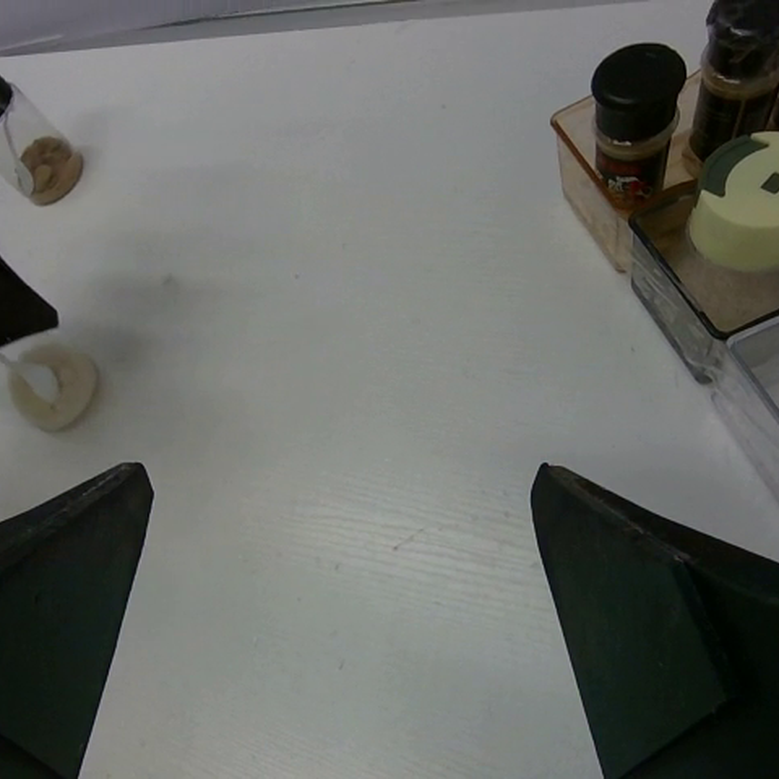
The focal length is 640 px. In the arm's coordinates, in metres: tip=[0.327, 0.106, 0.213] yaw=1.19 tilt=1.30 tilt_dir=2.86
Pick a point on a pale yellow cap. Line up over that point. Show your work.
Pale yellow cap: pixel (765, 198)
Spot straight below the gripper: (476, 586)
Offset right in the picture ≈ 0.141 m
Offset up in the picture ≈ 0.127 m
Picture right, in the arm's axes = (cos(yaw), sin(yaw)) = (cos(1.19), sin(1.19)) = (0.372, 0.928)
Picture up, in the arm's axes = (-sin(yaw), cos(yaw)) = (-0.928, 0.372)
Move = offset right · picture right + offset up · picture up = 0.141 · (0.372, 0.928) + 0.127 · (-0.928, 0.372) = (-0.065, 0.178) m
Goal = tip + move = (0.327, 0.106) + (-0.065, 0.178) = (0.262, 0.284) m
Length of the move = √((-0.065)² + 0.178²) = 0.189 m
Lined up before moving (within 0.02 m)? 0.189 ≥ 0.02, so no
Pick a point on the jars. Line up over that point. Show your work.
Jars: pixel (632, 154)
Spot straight below the gripper: (476, 586)
Offset right in the picture ≈ 0.107 m
Offset up in the picture ≈ 0.194 m
Picture right, in the arm's axes = (cos(yaw), sin(yaw)) = (cos(1.19), sin(1.19)) = (0.372, 0.928)
Picture up, in the arm's axes = (-sin(yaw), cos(yaw)) = (-0.928, 0.372)
Move = offset right · picture right + offset up · picture up = 0.107 · (0.372, 0.928) + 0.194 · (-0.928, 0.372) = (-0.140, 0.171) m
Goal = tip + move = (0.327, 0.106) + (-0.140, 0.171) = (0.187, 0.277) m
Length of the move = √((-0.140)² + 0.171²) = 0.221 m
Lined up before moving (within 0.02 m)? 0.221 ≥ 0.02, so no
